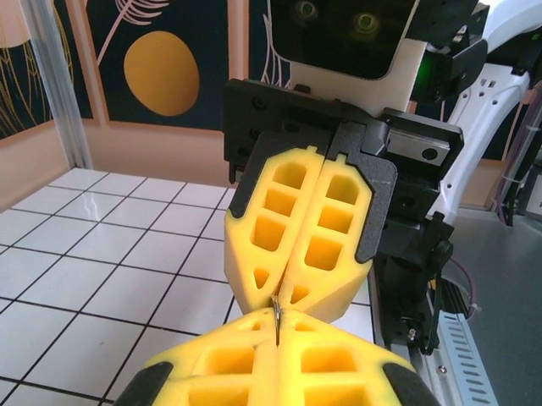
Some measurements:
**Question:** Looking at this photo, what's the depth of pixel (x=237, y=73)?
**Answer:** Around 71.3 cm.

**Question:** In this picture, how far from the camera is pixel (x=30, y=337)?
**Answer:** Pixel (x=30, y=337) sits about 42.0 cm away.

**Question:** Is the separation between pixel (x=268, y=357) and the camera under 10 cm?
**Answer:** Yes

